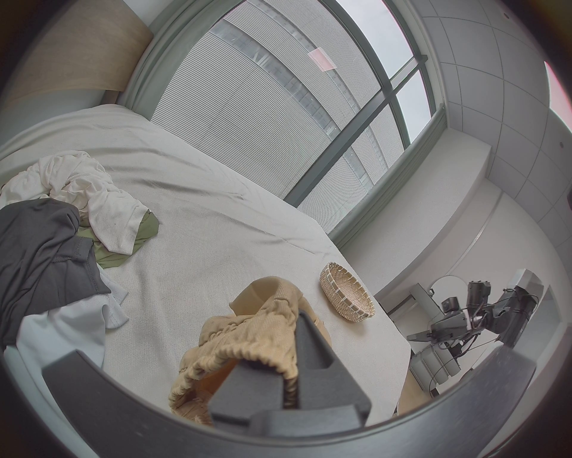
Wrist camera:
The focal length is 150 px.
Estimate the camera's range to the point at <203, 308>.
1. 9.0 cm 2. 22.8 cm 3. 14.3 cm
2.
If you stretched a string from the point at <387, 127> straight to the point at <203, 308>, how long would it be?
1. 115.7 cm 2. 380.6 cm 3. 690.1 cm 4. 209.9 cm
4.
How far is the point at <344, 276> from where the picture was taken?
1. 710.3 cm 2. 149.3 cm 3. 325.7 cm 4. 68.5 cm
4.
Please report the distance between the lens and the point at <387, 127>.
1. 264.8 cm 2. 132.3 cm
2.
